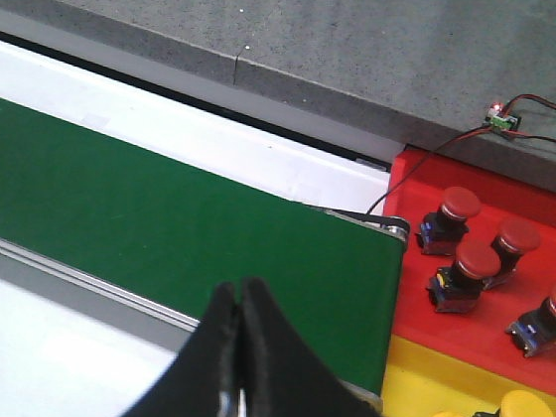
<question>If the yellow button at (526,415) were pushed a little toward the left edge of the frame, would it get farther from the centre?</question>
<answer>no</answer>
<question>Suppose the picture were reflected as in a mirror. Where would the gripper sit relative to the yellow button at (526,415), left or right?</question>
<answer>right</answer>
